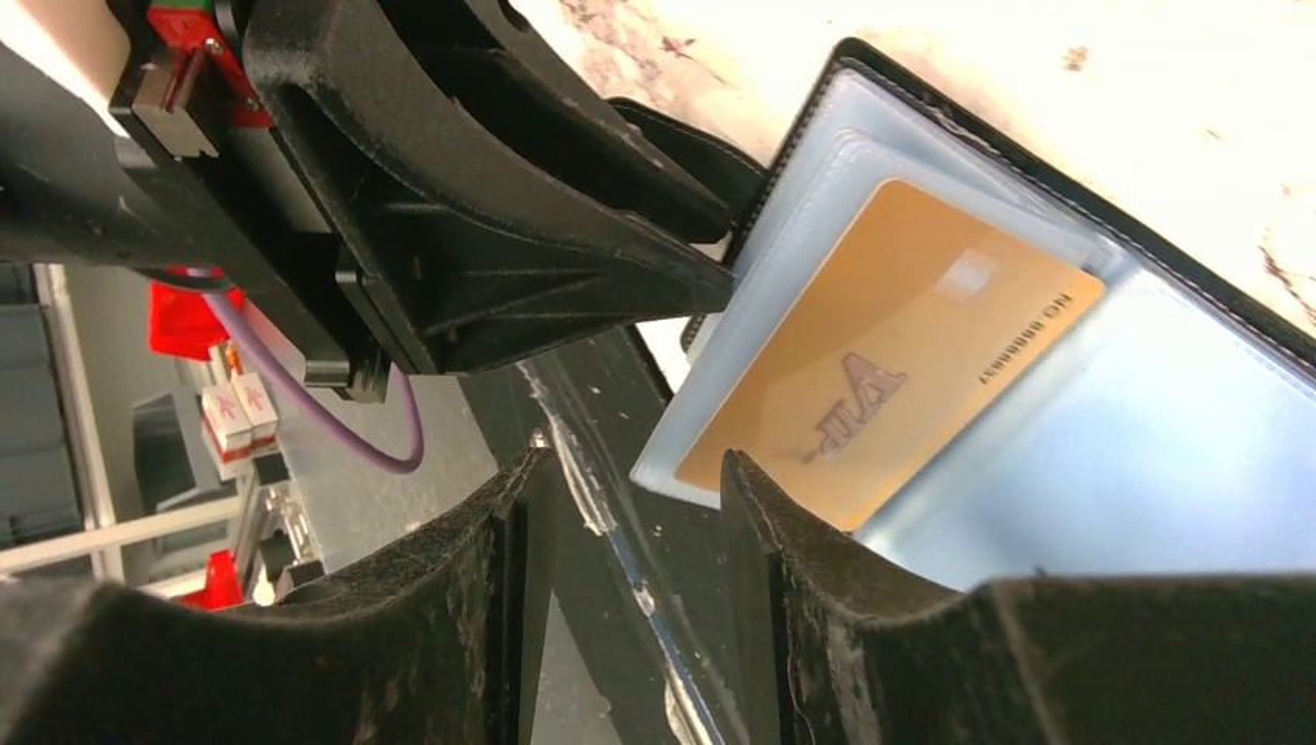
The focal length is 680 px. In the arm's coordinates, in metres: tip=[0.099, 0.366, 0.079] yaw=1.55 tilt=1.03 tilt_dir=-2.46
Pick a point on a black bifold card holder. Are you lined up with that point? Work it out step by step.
Black bifold card holder: at (998, 381)
Spot straight below the gripper: (701, 445)
Gap right in the picture ≈ 0.054 m
Gap up in the picture ≈ 0.018 m
Picture right, in the arm's axes = (cos(yaw), sin(yaw)) = (cos(1.55), sin(1.55)) = (0.021, 1.000)
Picture up, in the arm's axes = (-sin(yaw), cos(yaw)) = (-1.000, 0.021)
Move = gap right · picture right + gap up · picture up = 0.054 · (0.021, 1.000) + 0.018 · (-1.000, 0.021) = (-0.017, 0.054) m
Goal = tip + move = (0.099, 0.366) + (-0.017, 0.054) = (0.082, 0.420) m
Distance to move = √((-0.017)² + 0.054²) = 0.057 m
Lined up (within 0.02 m)? 0.057 ≥ 0.02, so no
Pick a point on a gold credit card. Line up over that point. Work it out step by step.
Gold credit card: at (939, 301)
Spot straight below the gripper: (701, 445)
Gap right in the picture ≈ 0.047 m
Gap up in the picture ≈ 0.035 m
Picture right, in the arm's axes = (cos(yaw), sin(yaw)) = (cos(1.55), sin(1.55)) = (0.021, 1.000)
Picture up, in the arm's axes = (-sin(yaw), cos(yaw)) = (-1.000, 0.021)
Move = gap right · picture right + gap up · picture up = 0.047 · (0.021, 1.000) + 0.035 · (-1.000, 0.021) = (-0.034, 0.048) m
Goal = tip + move = (0.099, 0.366) + (-0.034, 0.048) = (0.065, 0.414) m
Distance to move = √((-0.034)² + 0.048²) = 0.059 m
Already lined up (within 0.02 m)? 0.059 ≥ 0.02, so no
